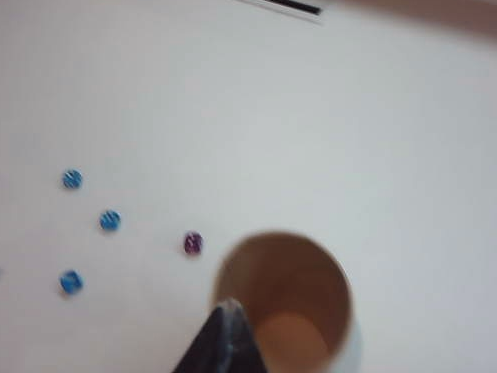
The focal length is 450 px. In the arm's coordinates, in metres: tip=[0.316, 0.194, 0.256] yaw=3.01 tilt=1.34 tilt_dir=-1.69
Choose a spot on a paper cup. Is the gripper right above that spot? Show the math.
Paper cup: pixel (295, 294)
Going straight down, the gripper lands: below the image
Offset right in the image ≈ 0.011 m
Offset up in the image ≈ 0.093 m
Image right, in the arm's axes = (cos(yaw), sin(yaw)) = (cos(3.01), sin(3.01)) = (-0.991, 0.131)
Image up, in the arm's axes = (-sin(yaw), cos(yaw)) = (-0.131, -0.991)
Move = offset right × image right + offset up × image up = 0.011 × (-0.991, 0.131) + 0.093 × (-0.131, -0.991) = (-0.023, -0.091) m
New position = tip + move = (0.316, 0.194) + (-0.023, -0.091) = (0.293, 0.103) m
Length of the move = √((-0.023)² + (-0.091)²) = 0.094 m
Lined up (within 0.02 m)? 0.094 ≥ 0.02, so no
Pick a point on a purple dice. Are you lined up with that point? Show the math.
Purple dice: pixel (193, 243)
Going straight down, the gripper lands: below the image
Offset right in the image ≈ -0.068 m
Offset up in the image ≈ 0.145 m
Image right, in the arm's axes = (cos(yaw), sin(yaw)) = (cos(3.01), sin(3.01)) = (-0.991, 0.131)
Image up, in the arm's axes = (-sin(yaw), cos(yaw)) = (-0.131, -0.991)
Move = offset right × image right + offset up × image up = -0.068 × (-0.991, 0.131) + 0.145 × (-0.131, -0.991) = (0.048, -0.153) m
New position = tip + move = (0.316, 0.194) + (0.048, -0.153) = (0.364, 0.041) m
Length of the move = √(0.048² + (-0.153)²) = 0.160 m
Lined up (within 0.02 m)? 0.160 ≥ 0.02, so no
